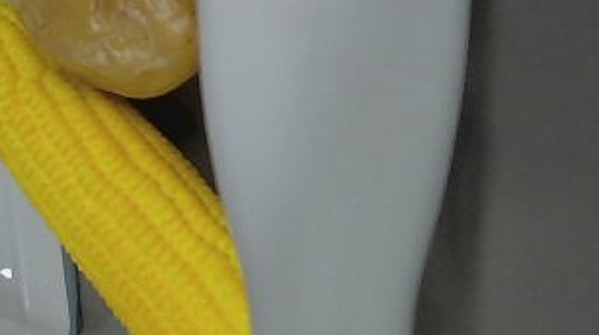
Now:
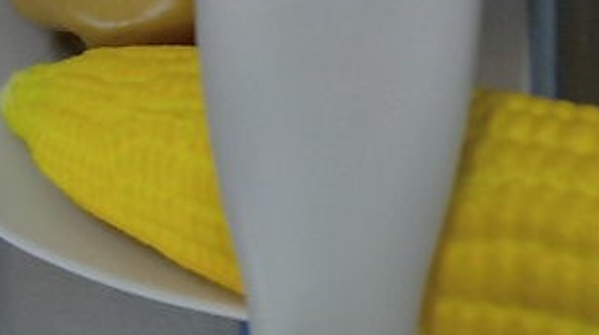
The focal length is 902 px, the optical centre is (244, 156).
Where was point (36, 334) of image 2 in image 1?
out of view
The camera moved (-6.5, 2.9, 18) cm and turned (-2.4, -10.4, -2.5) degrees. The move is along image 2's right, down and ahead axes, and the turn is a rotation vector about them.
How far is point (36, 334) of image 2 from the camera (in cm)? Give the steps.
Same point in image 1: out of view, so can't triangulate
Estimated depth ≈ 31.9 cm
